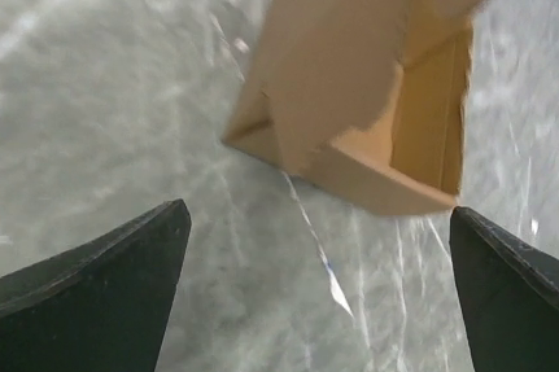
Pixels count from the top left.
How far from the camera would you say the brown box at (352, 100) is in millimeters? A rough figure will do. Answer in JSON.

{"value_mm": 139}

